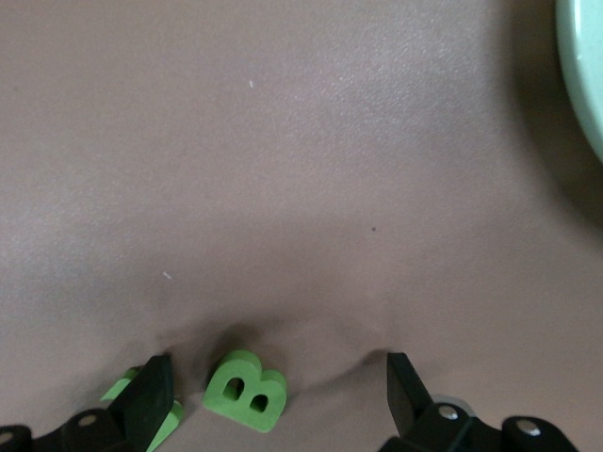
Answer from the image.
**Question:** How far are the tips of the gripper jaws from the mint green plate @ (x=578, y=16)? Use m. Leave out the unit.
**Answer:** 0.17

